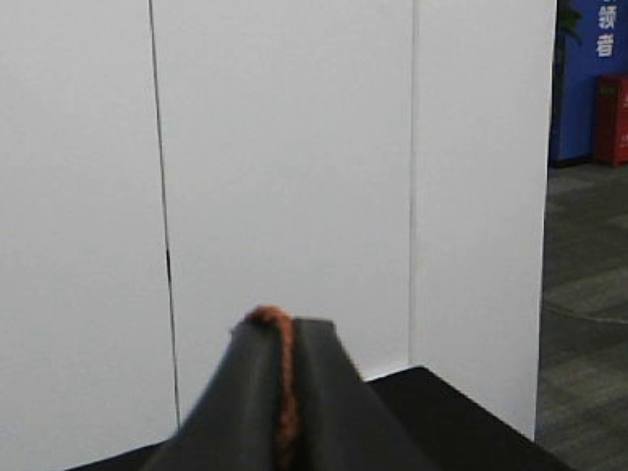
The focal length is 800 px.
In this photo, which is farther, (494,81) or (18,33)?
(494,81)

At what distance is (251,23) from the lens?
3.620ft

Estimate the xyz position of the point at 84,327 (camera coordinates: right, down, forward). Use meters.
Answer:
(-0.313, 0.126, 1.097)

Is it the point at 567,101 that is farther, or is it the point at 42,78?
the point at 567,101

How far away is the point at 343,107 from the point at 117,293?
1.435 ft

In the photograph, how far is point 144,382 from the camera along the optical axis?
1.165 meters

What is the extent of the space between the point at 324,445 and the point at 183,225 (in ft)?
3.493

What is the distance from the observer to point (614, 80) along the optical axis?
621.6 cm

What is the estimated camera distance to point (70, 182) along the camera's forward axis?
40.72 inches

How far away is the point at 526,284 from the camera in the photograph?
1.612 m

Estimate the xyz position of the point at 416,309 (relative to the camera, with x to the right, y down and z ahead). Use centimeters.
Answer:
(17.7, 12.8, 140.8)

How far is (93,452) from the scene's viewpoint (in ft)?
3.784

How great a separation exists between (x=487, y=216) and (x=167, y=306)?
0.636 meters

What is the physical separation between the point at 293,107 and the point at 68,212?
0.359 metres

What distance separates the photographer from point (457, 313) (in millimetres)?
1485

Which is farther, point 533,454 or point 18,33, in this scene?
point 533,454

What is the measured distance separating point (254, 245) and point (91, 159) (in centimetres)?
28.4

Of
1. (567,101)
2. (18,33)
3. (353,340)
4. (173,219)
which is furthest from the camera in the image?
(567,101)

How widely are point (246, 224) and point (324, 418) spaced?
1100mm

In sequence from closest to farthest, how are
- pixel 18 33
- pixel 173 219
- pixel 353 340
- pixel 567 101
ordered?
pixel 18 33 < pixel 173 219 < pixel 353 340 < pixel 567 101

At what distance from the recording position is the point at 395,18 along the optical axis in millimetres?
1226

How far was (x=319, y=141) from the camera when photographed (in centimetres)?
121.2

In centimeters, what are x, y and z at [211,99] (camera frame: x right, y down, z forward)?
(-14.4, -19.1, 110.3)
